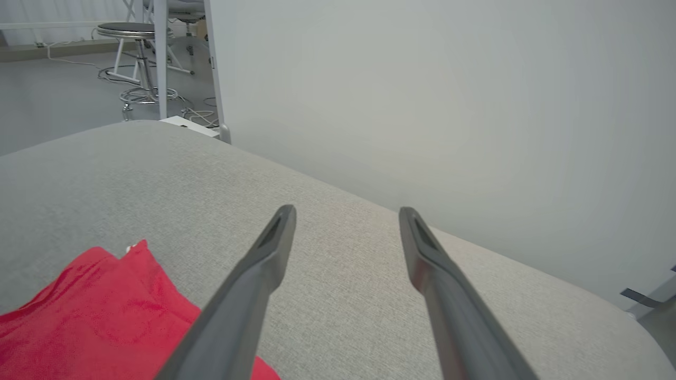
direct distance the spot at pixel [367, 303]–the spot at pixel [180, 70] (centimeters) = 267
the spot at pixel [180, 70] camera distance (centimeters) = 224
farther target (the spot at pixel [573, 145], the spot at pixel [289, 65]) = spot at pixel [289, 65]
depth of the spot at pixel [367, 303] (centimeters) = 29
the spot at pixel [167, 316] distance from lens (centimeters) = 24
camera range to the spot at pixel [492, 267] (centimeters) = 38
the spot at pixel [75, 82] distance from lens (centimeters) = 189
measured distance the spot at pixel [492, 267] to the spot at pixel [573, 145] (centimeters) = 26
